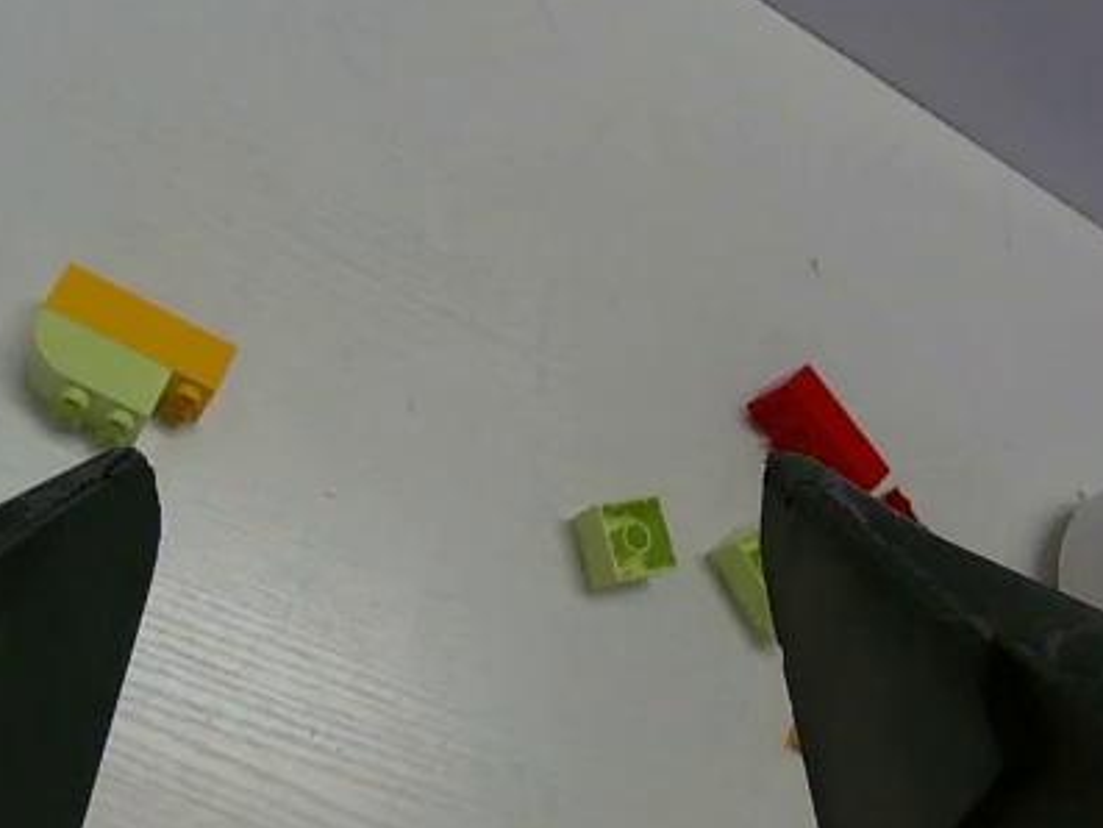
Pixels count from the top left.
Q: What's the depth to the small green lego seen at [620, 537]? Roughly is fine. Answer in a sentence.
A: The distance from the camera to the small green lego seen at [620, 537] is 44 cm.
Q: What does the small green lego seen at [620, 537] measure across? Roughly is fine. Answer in a sentence.
A: The true width of the small green lego seen at [620, 537] is 4 cm.
